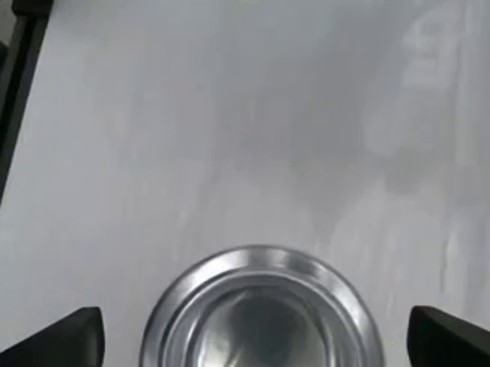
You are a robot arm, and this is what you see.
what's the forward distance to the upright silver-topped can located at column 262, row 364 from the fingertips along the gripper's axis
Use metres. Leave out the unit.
0.006
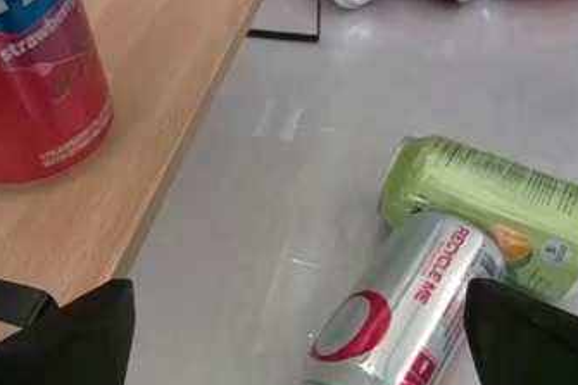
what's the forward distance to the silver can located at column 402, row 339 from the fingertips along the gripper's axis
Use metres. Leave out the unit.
0.120
